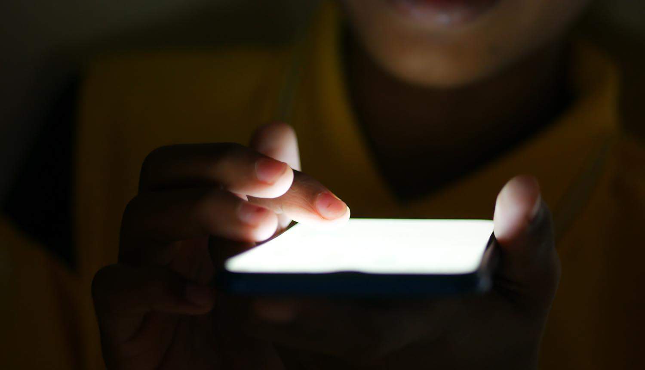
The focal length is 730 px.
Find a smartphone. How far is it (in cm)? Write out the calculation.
Pixel: (368, 261)
Edge pixels: (221, 272), (496, 253)
Size in pixels = √((496 − 221)² + (272 − 253)²) = 276 px
Real size ≈ 7.6 cm
Distance from the camera = focal length × real size ÷ size in pixels = 730 × 7.6 ÷ 276 = 20.1 cm
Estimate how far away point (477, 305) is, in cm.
22.0
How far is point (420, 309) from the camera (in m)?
0.205
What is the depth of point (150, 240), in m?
0.239
